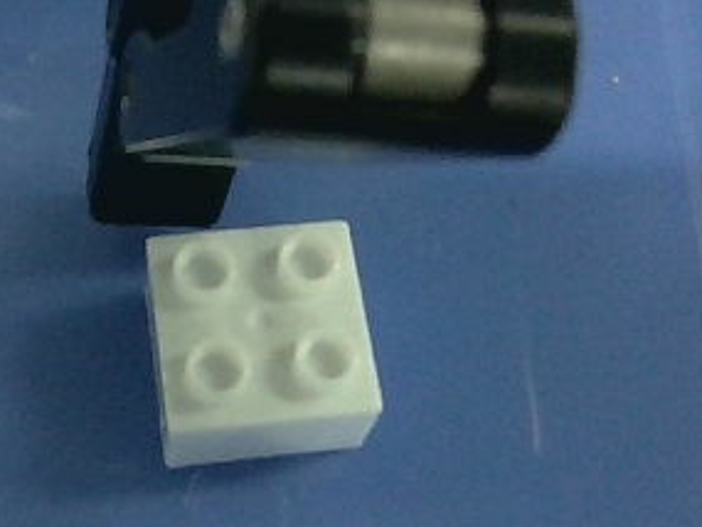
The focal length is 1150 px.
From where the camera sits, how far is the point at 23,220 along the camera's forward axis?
194 millimetres

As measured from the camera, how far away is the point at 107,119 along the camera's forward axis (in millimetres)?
163

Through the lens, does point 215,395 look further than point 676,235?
No

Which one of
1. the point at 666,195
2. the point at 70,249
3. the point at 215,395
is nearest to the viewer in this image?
the point at 215,395

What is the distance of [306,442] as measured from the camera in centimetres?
17.6

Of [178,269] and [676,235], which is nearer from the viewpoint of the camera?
[178,269]

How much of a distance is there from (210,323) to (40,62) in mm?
72

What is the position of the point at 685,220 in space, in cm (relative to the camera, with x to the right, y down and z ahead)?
(6.0, -0.8, 21.4)

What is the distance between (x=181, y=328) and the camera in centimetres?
16.5

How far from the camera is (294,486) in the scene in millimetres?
181

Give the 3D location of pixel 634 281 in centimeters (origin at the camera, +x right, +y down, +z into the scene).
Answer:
(4.9, 0.3, 20.7)

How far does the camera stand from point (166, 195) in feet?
0.59

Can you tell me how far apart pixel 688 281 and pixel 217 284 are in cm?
8.8

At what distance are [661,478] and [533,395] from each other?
0.95 inches

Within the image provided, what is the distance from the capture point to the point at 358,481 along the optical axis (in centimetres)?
18.3

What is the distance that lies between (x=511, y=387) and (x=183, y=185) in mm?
64

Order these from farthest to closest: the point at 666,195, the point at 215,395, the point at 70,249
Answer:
1. the point at 666,195
2. the point at 70,249
3. the point at 215,395

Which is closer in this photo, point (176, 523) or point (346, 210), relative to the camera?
point (176, 523)

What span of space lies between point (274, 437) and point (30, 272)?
0.05 metres

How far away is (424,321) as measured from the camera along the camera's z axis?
19.7 centimetres

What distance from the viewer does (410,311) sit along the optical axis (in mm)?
198

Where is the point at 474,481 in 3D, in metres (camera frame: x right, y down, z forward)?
(0.020, 0.035, 0.186)

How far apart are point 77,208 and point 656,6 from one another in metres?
0.12
